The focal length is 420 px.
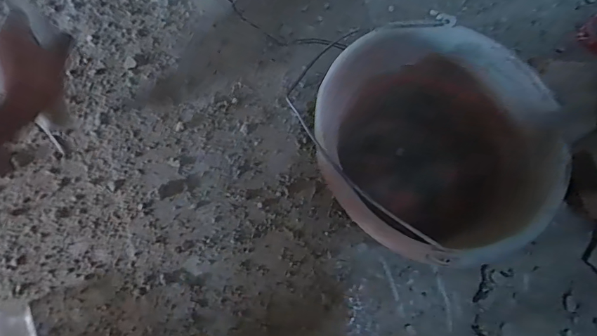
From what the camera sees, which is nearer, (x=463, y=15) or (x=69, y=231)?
(x=69, y=231)

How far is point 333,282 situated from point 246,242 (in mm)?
121

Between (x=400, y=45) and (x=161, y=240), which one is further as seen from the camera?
(x=161, y=240)

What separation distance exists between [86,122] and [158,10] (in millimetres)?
188

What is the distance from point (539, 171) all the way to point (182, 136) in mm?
425

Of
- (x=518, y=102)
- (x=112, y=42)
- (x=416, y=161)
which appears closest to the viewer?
(x=518, y=102)

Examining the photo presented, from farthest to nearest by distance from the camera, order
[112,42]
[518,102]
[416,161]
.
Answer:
1. [112,42]
2. [416,161]
3. [518,102]

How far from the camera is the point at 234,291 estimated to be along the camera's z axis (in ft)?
1.712

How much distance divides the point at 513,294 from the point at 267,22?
48.9 cm

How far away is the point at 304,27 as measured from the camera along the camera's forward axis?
0.590m

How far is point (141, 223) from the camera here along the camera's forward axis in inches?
21.29

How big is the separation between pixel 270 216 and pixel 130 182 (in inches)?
7.54

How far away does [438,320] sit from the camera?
1.662ft

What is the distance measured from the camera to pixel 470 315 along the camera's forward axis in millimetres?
513

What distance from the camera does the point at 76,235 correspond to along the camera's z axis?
53.9cm

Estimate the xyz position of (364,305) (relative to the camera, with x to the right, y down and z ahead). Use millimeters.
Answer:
(82, 170, 516)

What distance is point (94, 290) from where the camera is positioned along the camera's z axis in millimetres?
525

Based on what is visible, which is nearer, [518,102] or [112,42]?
[518,102]

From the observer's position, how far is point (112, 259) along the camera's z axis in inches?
20.95

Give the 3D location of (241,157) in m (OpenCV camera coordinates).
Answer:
(-0.075, -0.015, 0.555)

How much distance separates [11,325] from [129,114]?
0.298 m

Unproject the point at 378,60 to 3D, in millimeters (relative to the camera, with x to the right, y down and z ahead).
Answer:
(86, -115, 448)

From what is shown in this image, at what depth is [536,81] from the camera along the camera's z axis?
41.0 cm
